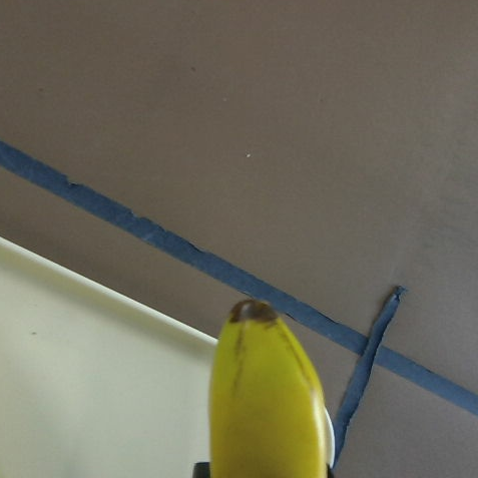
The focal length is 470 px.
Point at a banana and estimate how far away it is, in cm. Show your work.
Position in the image: (266, 392)
Edge pixels: (210, 388), (321, 388)
Apparent span = 321 - 210 = 111 px
Actual span: about 3.0 cm
Distance = focal length * actual span / apparent span = 470 * 3.0 / 111 = 12.7 cm
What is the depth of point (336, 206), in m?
0.239
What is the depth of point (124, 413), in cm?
20.0
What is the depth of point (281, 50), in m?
0.241
